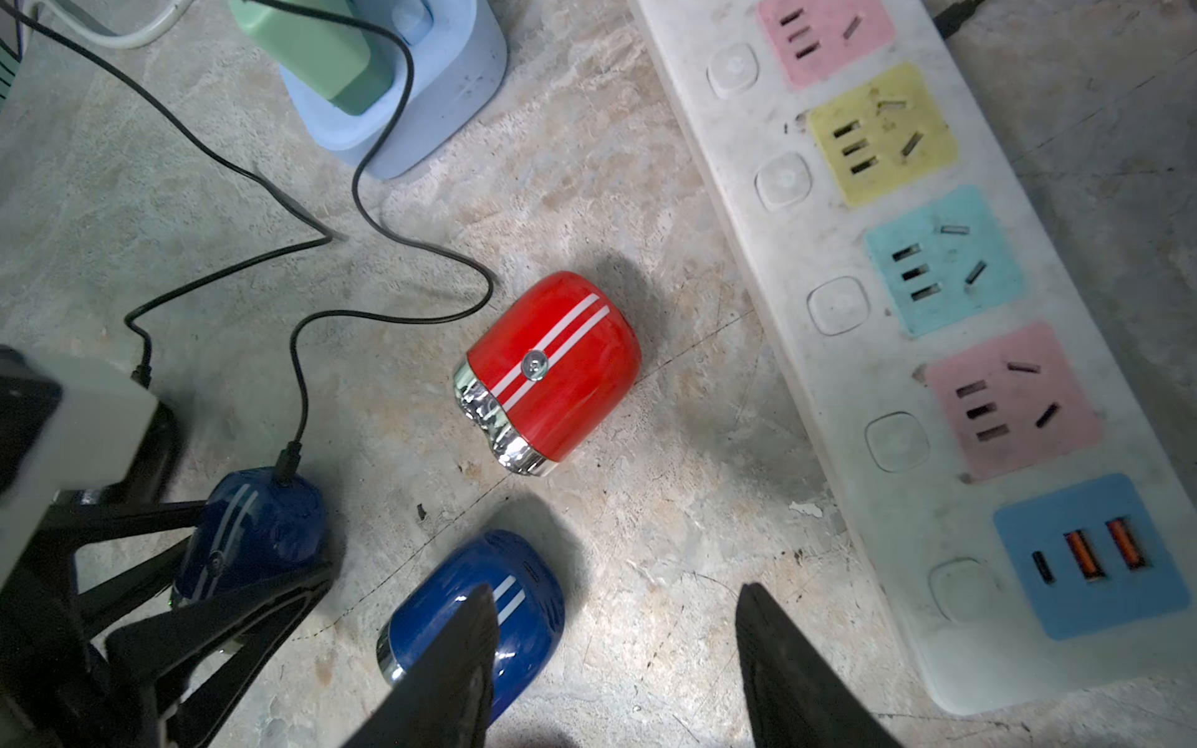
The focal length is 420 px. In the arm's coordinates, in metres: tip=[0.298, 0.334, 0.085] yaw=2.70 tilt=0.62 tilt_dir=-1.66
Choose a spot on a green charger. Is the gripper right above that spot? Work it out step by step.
Green charger: pixel (310, 58)
Where the gripper would land: (657, 525)
Error right in the picture ≈ -0.116 m
Error up in the picture ≈ 0.162 m
Picture right, in the arm's axes = (cos(yaw), sin(yaw)) = (cos(2.70), sin(2.70)) = (-0.904, 0.427)
Picture up, in the arm's axes = (-sin(yaw), cos(yaw)) = (-0.427, -0.904)
Move = error right × picture right + error up × picture up = -0.116 × (-0.904, 0.427) + 0.162 × (-0.427, -0.904) = (0.036, -0.196) m
Goal = tip + move = (0.298, 0.334) + (0.036, -0.196) = (0.334, 0.138) m
Length of the move = √(0.036² + (-0.196)²) = 0.199 m
Lined up (within 0.02 m)? 0.199 ≥ 0.02, so no
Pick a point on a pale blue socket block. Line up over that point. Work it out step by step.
Pale blue socket block: pixel (454, 78)
Where the gripper would land: (657, 525)
Error right in the picture ≈ -0.080 m
Error up in the picture ≈ 0.174 m
Picture right, in the arm's axes = (cos(yaw), sin(yaw)) = (cos(2.70), sin(2.70)) = (-0.904, 0.427)
Picture up, in the arm's axes = (-sin(yaw), cos(yaw)) = (-0.427, -0.904)
Move = error right × picture right + error up × picture up = -0.080 × (-0.904, 0.427) + 0.174 × (-0.427, -0.904) = (-0.002, -0.191) m
Goal = tip + move = (0.298, 0.334) + (-0.002, -0.191) = (0.296, 0.143) m
Length of the move = √((-0.002)² + (-0.191)²) = 0.191 m
Lined up to begin with (within 0.02 m)? 0.191 ≥ 0.02, so no
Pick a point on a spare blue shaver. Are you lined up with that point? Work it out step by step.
Spare blue shaver: pixel (518, 602)
Where the gripper would land: (657, 525)
Error right in the picture ≈ -0.048 m
Error up in the picture ≈ -0.024 m
Picture right, in the arm's axes = (cos(yaw), sin(yaw)) = (cos(2.70), sin(2.70)) = (-0.904, 0.427)
Picture up, in the arm's axes = (-sin(yaw), cos(yaw)) = (-0.427, -0.904)
Move = error right × picture right + error up × picture up = -0.048 × (-0.904, 0.427) + (-0.024) × (-0.427, -0.904) = (0.054, 0.001) m
Goal = tip + move = (0.298, 0.334) + (0.054, 0.001) = (0.352, 0.335) m
Length of the move = √(0.054² + 0.001²) = 0.054 m
Lined up (within 0.02 m)? 0.054 ≥ 0.02, so no
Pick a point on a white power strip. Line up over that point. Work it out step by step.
White power strip: pixel (908, 325)
Where the gripper would land: (657, 525)
Error right in the picture ≈ 0.082 m
Error up in the picture ≈ 0.067 m
Picture right, in the arm's axes = (cos(yaw), sin(yaw)) = (cos(2.70), sin(2.70)) = (-0.904, 0.427)
Picture up, in the arm's axes = (-sin(yaw), cos(yaw)) = (-0.427, -0.904)
Move = error right × picture right + error up × picture up = 0.082 × (-0.904, 0.427) + 0.067 × (-0.427, -0.904) = (-0.103, -0.026) m
Goal = tip + move = (0.298, 0.334) + (-0.103, -0.026) = (0.195, 0.308) m
Length of the move = √((-0.103)² + (-0.026)²) = 0.106 m
Lined up to begin with (within 0.02 m)? 0.106 ≥ 0.02, so no
